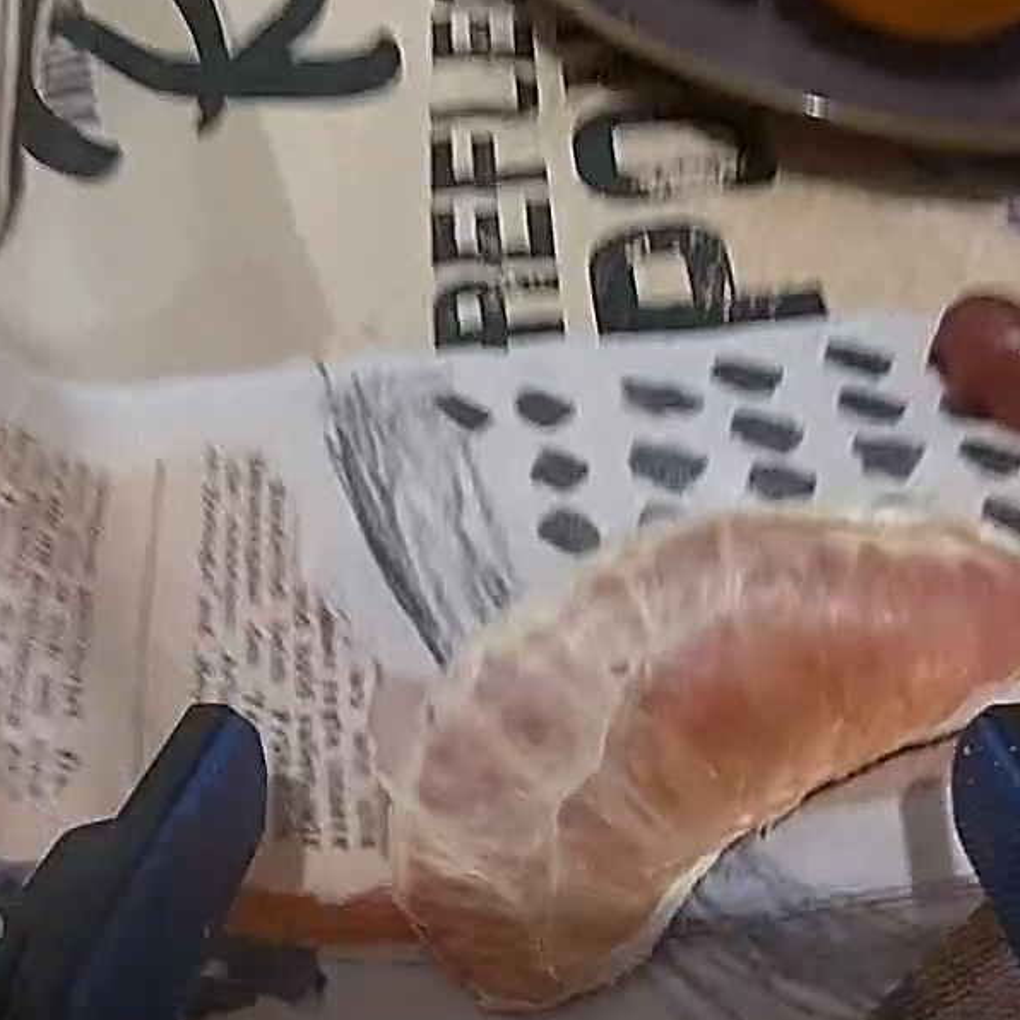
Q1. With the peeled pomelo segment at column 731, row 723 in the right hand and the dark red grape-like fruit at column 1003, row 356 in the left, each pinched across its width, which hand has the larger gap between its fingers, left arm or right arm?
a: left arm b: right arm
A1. b

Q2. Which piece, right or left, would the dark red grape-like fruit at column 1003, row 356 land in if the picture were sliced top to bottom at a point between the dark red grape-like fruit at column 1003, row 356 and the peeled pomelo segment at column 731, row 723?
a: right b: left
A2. a

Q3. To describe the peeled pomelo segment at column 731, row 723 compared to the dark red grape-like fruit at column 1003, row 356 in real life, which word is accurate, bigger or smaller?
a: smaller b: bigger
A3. b

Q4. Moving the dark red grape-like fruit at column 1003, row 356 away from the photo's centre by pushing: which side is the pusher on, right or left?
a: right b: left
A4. b

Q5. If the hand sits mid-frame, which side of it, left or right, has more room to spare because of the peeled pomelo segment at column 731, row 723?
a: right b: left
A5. b

